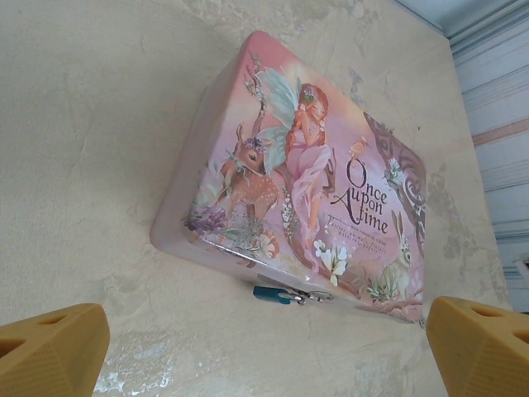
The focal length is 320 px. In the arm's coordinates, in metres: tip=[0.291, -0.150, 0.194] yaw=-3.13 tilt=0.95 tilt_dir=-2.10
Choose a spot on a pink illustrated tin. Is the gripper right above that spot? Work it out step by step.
Pink illustrated tin: pixel (306, 166)
Spot straight below the gripper: (119, 304)
Error right in the picture ≈ 0.103 m
Error up in the picture ≈ 0.103 m
Picture right, in the arm's axes = (cos(yaw), sin(yaw)) = (cos(-3.13), sin(-3.13)) = (-1.000, -0.012)
Picture up, in the arm's axes = (-sin(yaw), cos(yaw)) = (0.012, -1.000)
Move = error right × picture right + error up × picture up = 0.103 × (-1.000, -0.012) + 0.103 × (0.012, -1.000) = (-0.102, -0.104) m
Goal = tip + move = (0.291, -0.150) + (-0.102, -0.104) = (0.189, -0.254) m
Distance to move = √((-0.102)² + (-0.104)²) = 0.146 m
Lined up (within 0.02 m)? 0.146 ≥ 0.02, so no
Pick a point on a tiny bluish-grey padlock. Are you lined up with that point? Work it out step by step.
Tiny bluish-grey padlock: pixel (272, 294)
Spot straight below the gripper: (119, 304)
Error right in the picture ≈ 0.114 m
Error up in the picture ≈ 0.010 m
Picture right, in the arm's axes = (cos(yaw), sin(yaw)) = (cos(-3.13), sin(-3.13)) = (-1.000, -0.012)
Picture up, in the arm's axes = (-sin(yaw), cos(yaw)) = (0.012, -1.000)
Move = error right × picture right + error up × picture up = 0.114 × (-1.000, -0.012) + 0.010 × (0.012, -1.000) = (-0.114, -0.011) m
Goal = tip + move = (0.291, -0.150) + (-0.114, -0.011) = (0.177, -0.161) m
Distance to move = √((-0.114)² + (-0.011)²) = 0.115 m
Lined up (within 0.02 m)? 0.115 ≥ 0.02, so no
